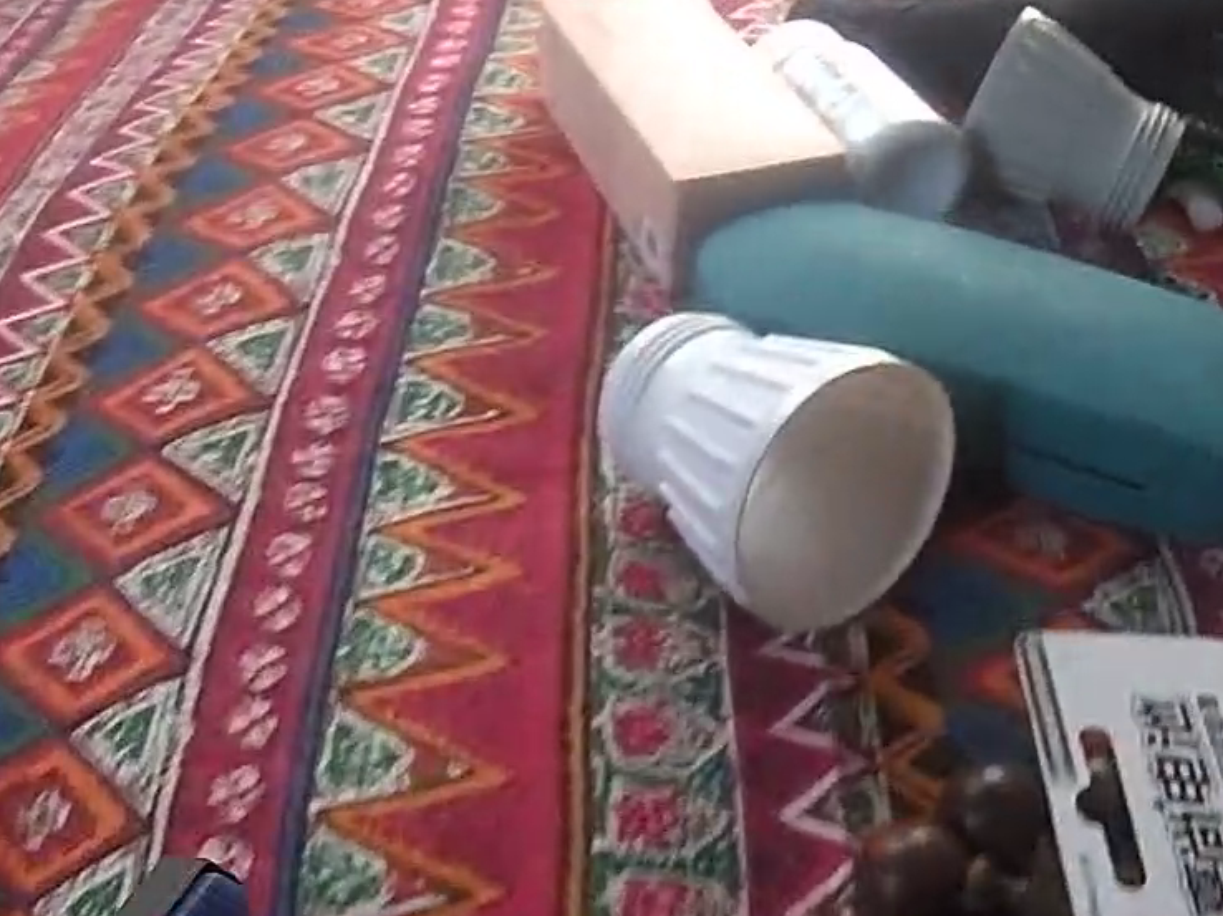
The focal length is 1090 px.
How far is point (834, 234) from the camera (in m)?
0.27
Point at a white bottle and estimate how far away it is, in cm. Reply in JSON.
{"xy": [912, 163], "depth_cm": 30.8}
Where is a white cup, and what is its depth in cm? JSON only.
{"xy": [801, 461], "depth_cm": 20.6}
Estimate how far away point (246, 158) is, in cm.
34.9
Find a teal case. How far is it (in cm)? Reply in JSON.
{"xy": [1124, 401], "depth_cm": 23.9}
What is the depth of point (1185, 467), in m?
0.24
